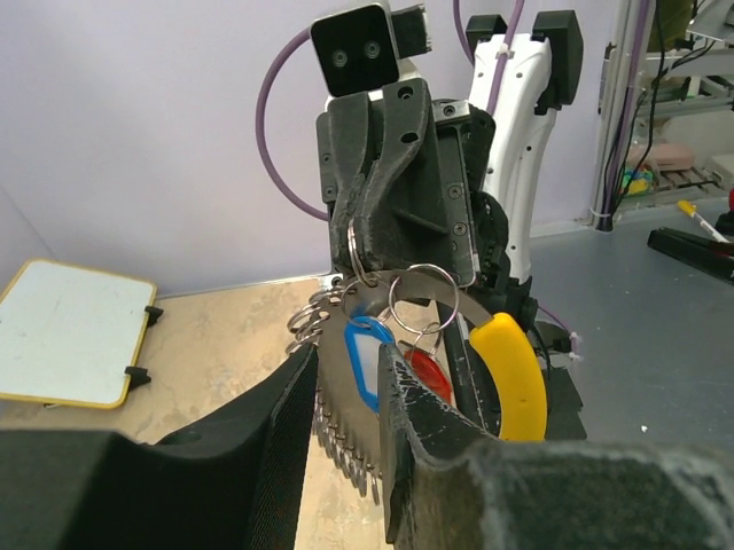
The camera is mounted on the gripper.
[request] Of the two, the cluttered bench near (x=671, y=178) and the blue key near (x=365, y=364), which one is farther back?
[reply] the cluttered bench
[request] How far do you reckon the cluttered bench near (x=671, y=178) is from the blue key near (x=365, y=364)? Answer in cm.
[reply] approximately 99.0 cm
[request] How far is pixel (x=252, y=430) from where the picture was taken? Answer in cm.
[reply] approximately 7.7 cm
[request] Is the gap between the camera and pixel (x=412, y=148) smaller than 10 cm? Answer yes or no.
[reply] no
